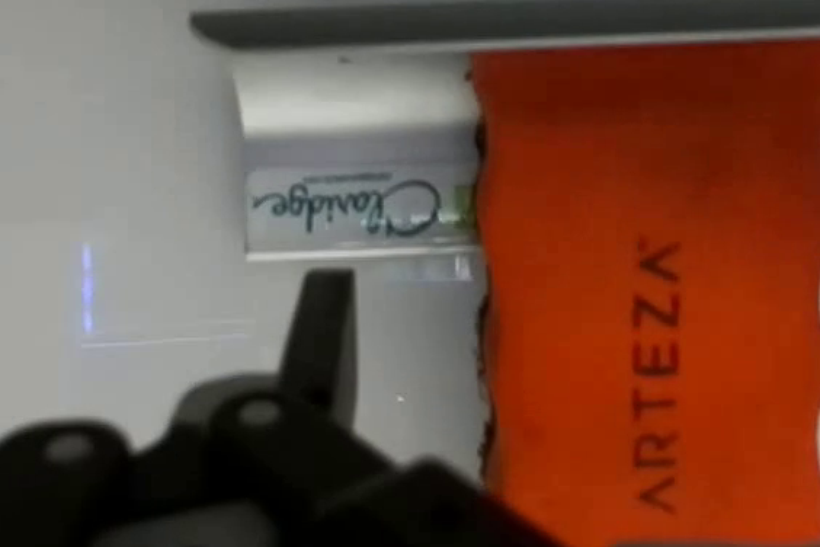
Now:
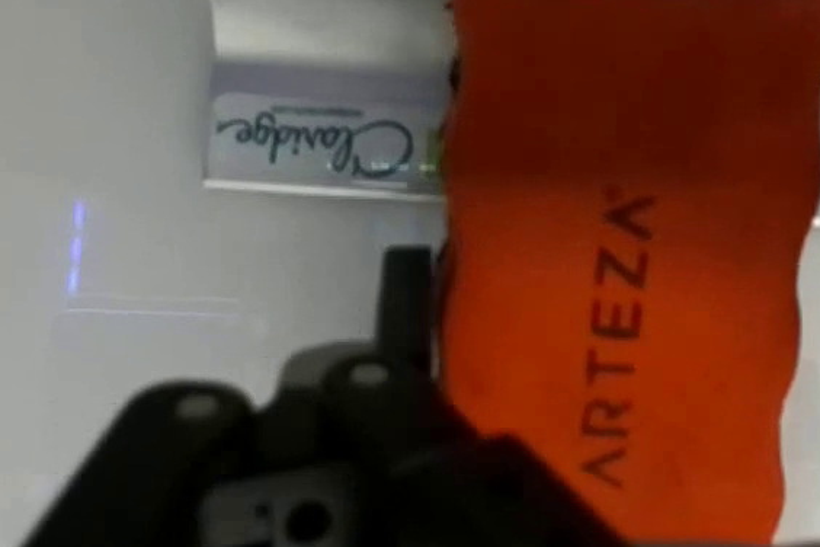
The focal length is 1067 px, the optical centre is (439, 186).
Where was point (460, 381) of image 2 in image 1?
[510, 425]
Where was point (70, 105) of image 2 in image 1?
[109, 192]
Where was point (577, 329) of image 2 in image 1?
[620, 370]
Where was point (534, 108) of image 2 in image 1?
[559, 171]
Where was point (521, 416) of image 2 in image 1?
[573, 455]
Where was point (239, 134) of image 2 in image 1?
[274, 207]
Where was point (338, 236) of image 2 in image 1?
[381, 294]
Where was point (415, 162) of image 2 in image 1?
[443, 216]
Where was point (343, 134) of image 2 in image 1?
[374, 198]
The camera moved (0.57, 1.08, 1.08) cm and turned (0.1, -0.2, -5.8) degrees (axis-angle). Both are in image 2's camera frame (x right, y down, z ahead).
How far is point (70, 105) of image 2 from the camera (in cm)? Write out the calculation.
Match in image 1: (109, 192)
Lens distortion: small
With the camera's turn undone = (109, 192) rotated by (-0.1, 0.2, 5.8) degrees = (114, 161)
Disparity in y = 161 - 105 = 56 px
Pixels from centre = 161 - 186 = -25 px
Depth = (focal length * move down - pixels from centre * move ahead) / disparity = (1067 * 1.08 - (-25) * 1.08) / 56 = (1152.36 - (-27)) / 56 = 1179.36 / 56 = 21.1 cm
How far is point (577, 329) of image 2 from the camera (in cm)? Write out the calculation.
Match in image 1: (620, 370)
Lens distortion: small
With the camera's turn undone = (620, 370) rotated by (-0.1, 0.2, 5.8) degrees = (604, 390)
Disparity in y = 390 - 329 = 61 px
Pixels from centre = 390 - 186 = 204 px
Depth = (focal length * move down - pixels from centre * move ahead) / disparity = (1067 * 1.08 - 204 * 1.08) / 61 = (1152.36 - 220.32) / 61 = 932.04 / 61 = 15.3 cm
